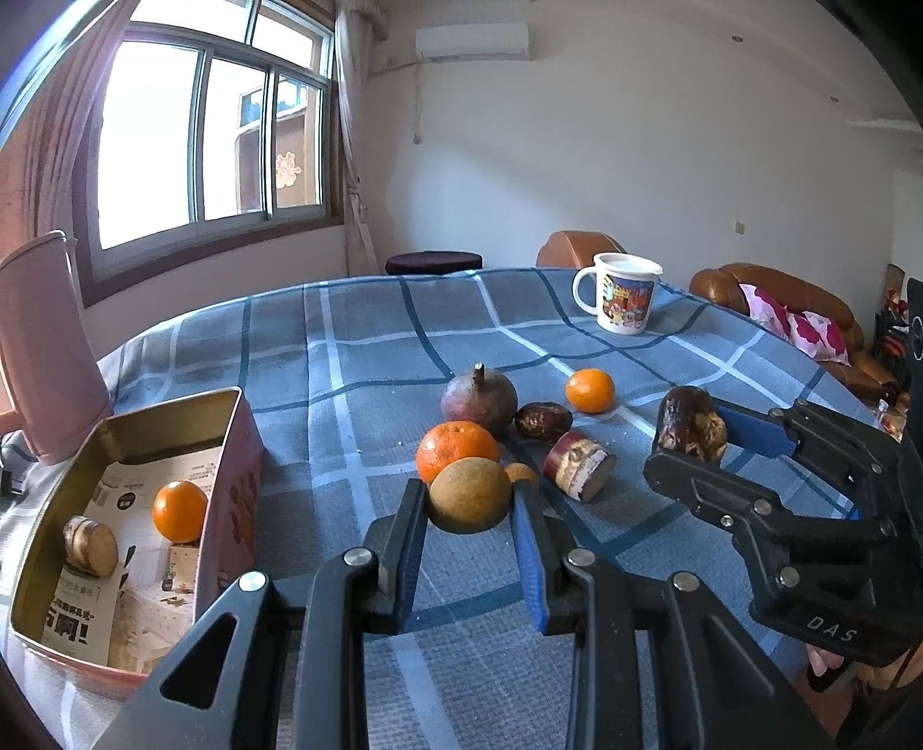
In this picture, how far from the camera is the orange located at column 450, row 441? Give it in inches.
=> about 7.4 inches
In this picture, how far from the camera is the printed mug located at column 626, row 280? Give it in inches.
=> about 15.8 inches
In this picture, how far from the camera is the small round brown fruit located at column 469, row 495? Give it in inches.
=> about 4.2 inches
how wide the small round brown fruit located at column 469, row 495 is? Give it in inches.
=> about 1.0 inches
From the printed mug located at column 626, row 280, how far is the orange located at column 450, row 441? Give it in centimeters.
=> about 34.9 centimeters
